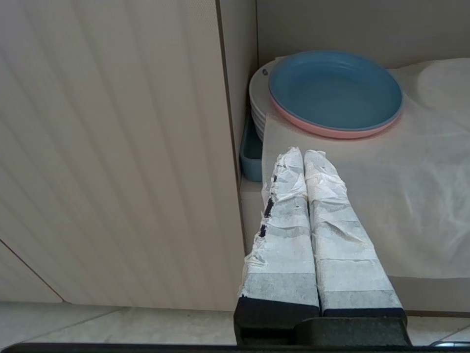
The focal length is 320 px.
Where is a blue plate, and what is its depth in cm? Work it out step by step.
Location: (335, 89)
Edge pixels: (270, 77), (401, 103)
Span in pixels = sqrt((401 - 270)^2 + (103 - 77)^2) = 134 px
Physical span: about 18.7 cm
Distance from the camera = focal length * physical span / span in pixels = 320 * 18.7 / 134 = 44.7 cm
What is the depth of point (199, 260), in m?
0.51
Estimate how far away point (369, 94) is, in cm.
47.0
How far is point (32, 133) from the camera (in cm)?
33.9
